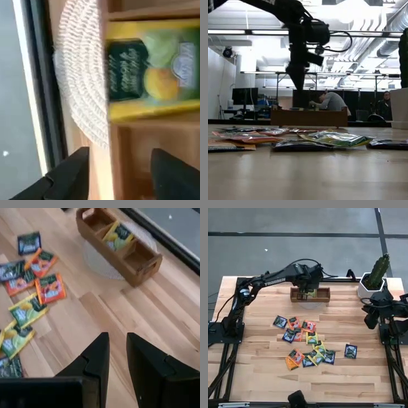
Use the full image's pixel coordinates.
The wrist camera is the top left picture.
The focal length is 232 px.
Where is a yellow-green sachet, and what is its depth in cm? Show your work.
Pixel: (155, 70)
Edge pixels: (155, 21), (158, 114)
Size in the image = √((158 − 155)² + (114 − 21)²) = 93 px
Actual size ≈ 6.5 cm
Distance = focal length × actual size / size in the image = 232 × 6.5 / 93 = 16.2 cm
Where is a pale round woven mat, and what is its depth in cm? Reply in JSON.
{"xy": [81, 74], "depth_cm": 23.7}
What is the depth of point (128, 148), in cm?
21.2
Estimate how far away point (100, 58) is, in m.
0.225
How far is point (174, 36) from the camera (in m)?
0.156
